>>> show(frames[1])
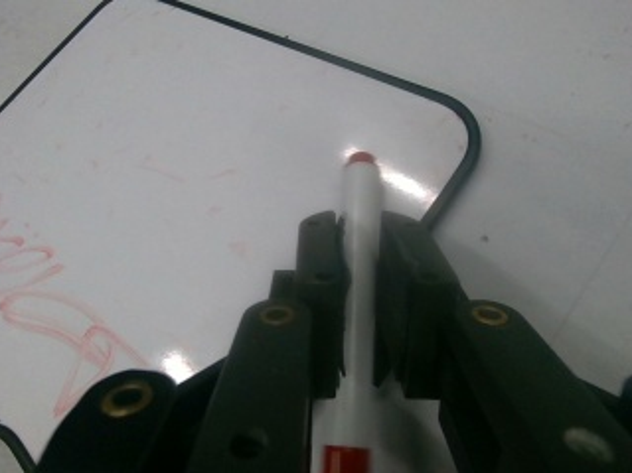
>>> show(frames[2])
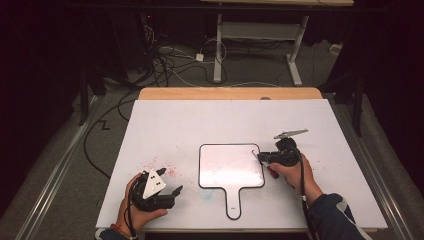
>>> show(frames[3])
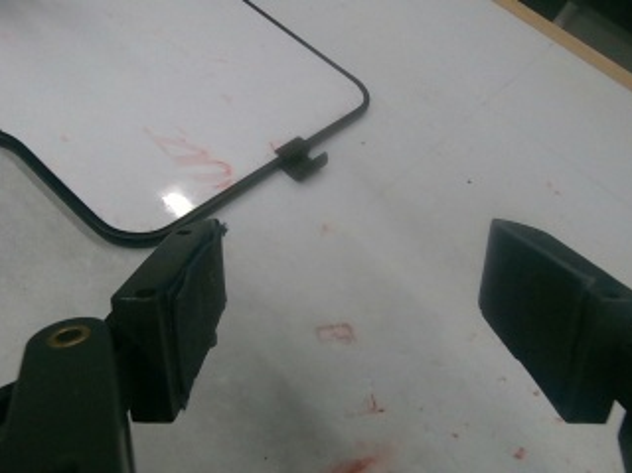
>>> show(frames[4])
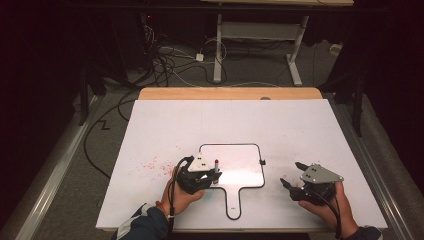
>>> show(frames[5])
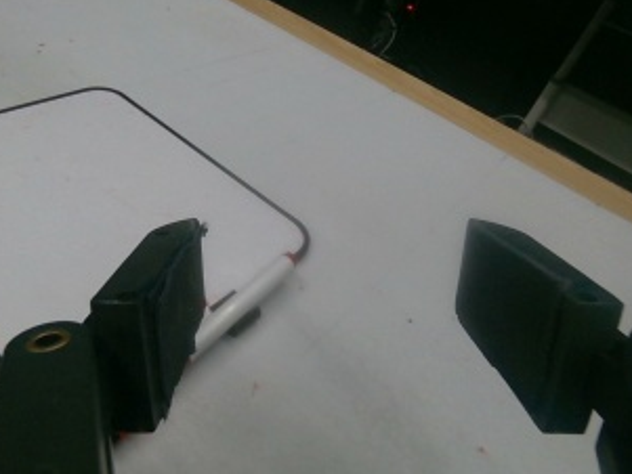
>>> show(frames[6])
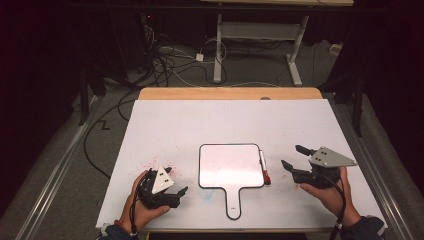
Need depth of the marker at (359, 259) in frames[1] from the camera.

Maybe 9.7 cm.

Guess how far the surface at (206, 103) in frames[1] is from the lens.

16.4 cm or so.

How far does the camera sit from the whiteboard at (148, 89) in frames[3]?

About 19.6 cm from the camera.

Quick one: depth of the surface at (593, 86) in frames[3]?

Close to 33.4 cm.

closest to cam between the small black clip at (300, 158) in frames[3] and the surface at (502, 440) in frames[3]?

The surface at (502, 440) in frames[3] is closest.

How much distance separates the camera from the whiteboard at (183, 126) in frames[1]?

The camera is 16.2 cm from the whiteboard at (183, 126) in frames[1].

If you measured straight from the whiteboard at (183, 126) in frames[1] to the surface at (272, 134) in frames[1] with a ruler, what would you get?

It comes to 3.8 cm.

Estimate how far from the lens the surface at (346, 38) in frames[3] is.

About 27.4 cm.

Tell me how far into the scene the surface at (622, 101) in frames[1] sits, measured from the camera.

It's about 11.8 cm away.

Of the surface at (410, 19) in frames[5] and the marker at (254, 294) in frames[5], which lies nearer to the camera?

It looks like the marker at (254, 294) in frames[5] is nearer.

